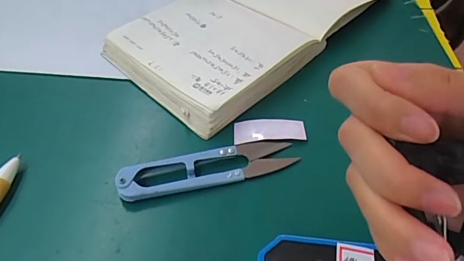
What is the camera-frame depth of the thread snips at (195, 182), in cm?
22.2
